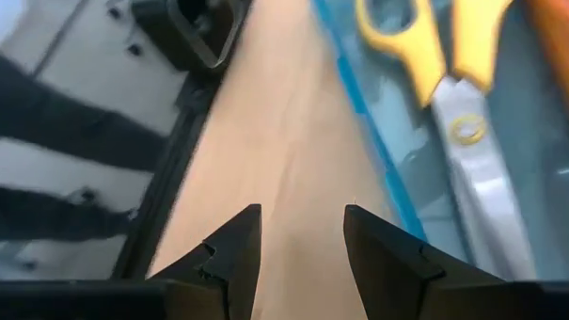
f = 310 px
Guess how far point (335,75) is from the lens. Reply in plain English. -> In camera coordinates, point (335,75) has a depth of 156 mm.
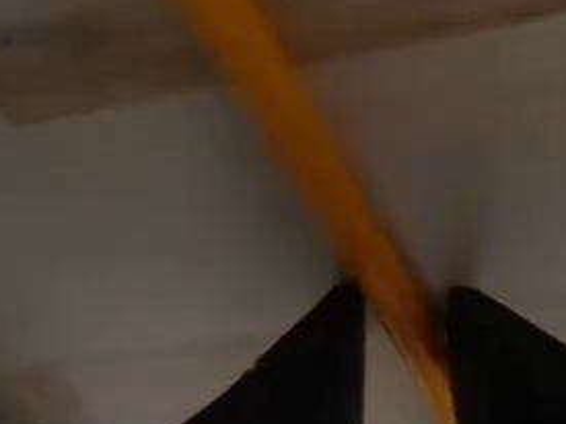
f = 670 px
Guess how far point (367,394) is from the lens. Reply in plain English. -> In camera coordinates, point (367,394) has a depth of 112 mm.
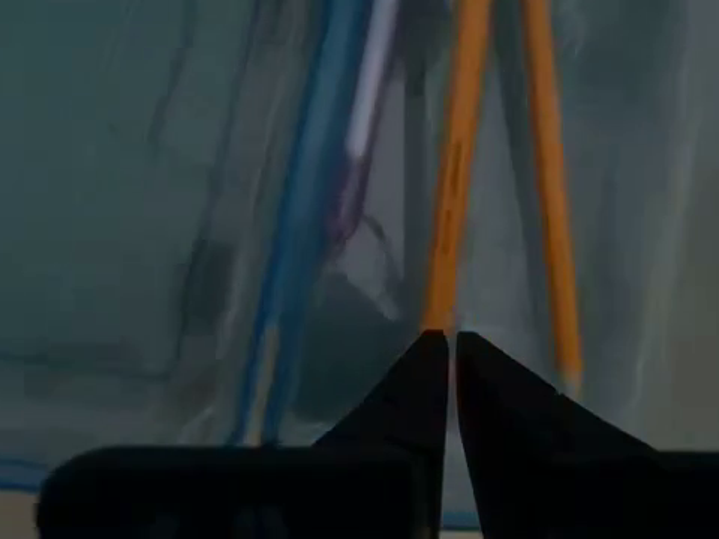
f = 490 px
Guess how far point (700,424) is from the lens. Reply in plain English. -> In camera coordinates, point (700,424) has a depth of 166 mm.
